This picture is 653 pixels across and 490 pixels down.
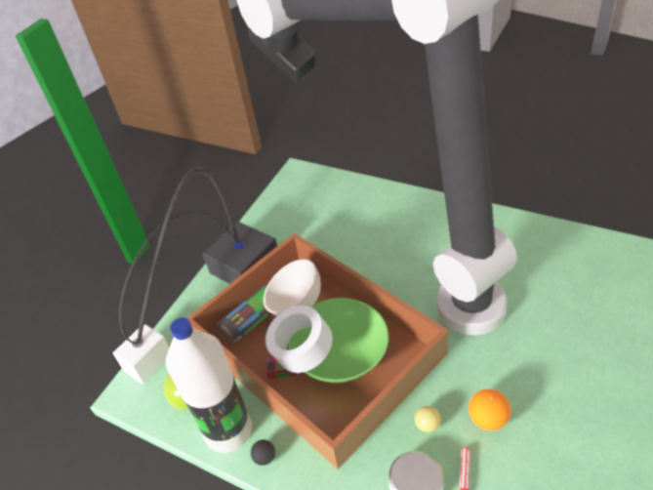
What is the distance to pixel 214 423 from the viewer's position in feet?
3.316

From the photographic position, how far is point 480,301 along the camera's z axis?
1.167 meters

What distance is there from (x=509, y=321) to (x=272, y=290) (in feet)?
1.511

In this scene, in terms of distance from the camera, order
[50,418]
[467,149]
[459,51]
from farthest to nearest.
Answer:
1. [50,418]
2. [467,149]
3. [459,51]

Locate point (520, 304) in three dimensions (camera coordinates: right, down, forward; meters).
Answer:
(0.378, 0.115, 1.239)

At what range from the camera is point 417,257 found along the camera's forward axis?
1.353 meters

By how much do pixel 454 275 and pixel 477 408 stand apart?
230 millimetres

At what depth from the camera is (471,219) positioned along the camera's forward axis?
3.406 feet

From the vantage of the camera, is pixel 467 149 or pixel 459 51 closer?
pixel 459 51

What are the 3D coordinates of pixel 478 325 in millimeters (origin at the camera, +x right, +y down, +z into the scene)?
(282, 150, 1175)

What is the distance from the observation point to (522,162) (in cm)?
271.5

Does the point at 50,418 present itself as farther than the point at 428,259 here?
Yes

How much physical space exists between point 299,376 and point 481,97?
0.595 meters

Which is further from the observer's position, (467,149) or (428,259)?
(428,259)

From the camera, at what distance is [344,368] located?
117.0 centimetres

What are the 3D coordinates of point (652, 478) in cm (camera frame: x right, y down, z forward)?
(50.0, 35.9, 98.4)

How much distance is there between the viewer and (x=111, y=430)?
6.634 feet

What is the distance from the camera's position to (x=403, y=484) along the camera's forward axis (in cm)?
98.0

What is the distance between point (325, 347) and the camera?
110.1cm

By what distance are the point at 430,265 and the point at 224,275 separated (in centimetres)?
44.3

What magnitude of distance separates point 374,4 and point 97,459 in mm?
1680

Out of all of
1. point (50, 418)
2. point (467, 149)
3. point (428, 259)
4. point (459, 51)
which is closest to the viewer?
point (459, 51)

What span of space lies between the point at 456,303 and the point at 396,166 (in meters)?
1.661
